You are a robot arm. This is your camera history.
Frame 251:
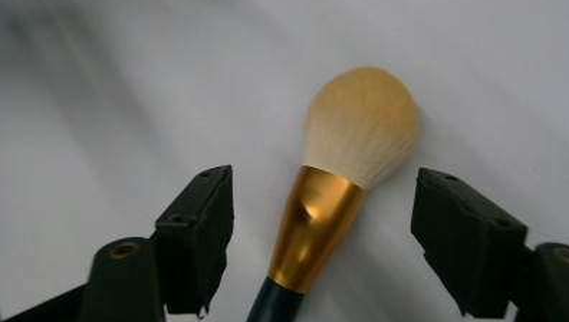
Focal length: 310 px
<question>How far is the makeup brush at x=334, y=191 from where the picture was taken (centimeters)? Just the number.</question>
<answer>12.1</answer>
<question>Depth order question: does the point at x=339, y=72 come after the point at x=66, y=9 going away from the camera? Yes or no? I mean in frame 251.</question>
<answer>No.</answer>
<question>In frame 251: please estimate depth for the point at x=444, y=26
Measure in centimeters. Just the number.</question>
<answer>16.2</answer>
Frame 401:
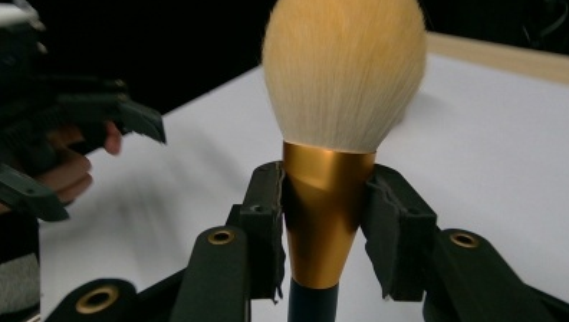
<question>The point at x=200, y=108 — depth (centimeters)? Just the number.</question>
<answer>46.6</answer>
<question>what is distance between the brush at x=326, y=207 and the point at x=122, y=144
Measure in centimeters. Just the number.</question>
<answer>43.8</answer>
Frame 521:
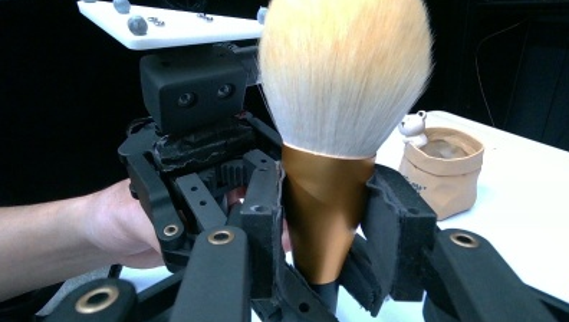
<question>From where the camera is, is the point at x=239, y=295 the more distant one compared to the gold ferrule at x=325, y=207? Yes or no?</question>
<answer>No.</answer>
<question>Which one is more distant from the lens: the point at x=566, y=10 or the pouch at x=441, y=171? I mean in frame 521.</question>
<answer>point at x=566, y=10</answer>
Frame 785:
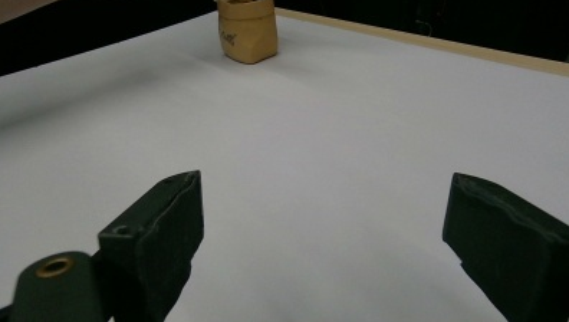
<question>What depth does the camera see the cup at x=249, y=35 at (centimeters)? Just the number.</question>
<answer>40.1</answer>
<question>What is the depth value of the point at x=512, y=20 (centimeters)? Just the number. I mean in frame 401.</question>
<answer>116.1</answer>
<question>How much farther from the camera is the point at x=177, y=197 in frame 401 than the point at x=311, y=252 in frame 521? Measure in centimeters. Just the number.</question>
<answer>24.4</answer>
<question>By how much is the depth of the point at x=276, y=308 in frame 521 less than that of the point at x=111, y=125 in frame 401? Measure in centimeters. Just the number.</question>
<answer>15.2</answer>
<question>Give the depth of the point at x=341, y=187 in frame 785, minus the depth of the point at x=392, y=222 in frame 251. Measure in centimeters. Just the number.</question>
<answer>9.6</answer>
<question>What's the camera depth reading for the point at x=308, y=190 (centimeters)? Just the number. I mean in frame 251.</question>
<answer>12.6</answer>
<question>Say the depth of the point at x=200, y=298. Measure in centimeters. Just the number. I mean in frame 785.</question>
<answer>18.0</answer>
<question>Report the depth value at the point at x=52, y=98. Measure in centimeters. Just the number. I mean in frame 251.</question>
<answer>19.6</answer>
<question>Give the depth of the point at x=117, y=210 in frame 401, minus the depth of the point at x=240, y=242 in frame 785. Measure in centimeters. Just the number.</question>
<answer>13.7</answer>
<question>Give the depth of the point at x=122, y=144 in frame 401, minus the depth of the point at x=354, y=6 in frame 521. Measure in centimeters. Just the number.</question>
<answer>38.4</answer>
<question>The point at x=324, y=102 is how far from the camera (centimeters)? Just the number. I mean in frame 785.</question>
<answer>32.9</answer>
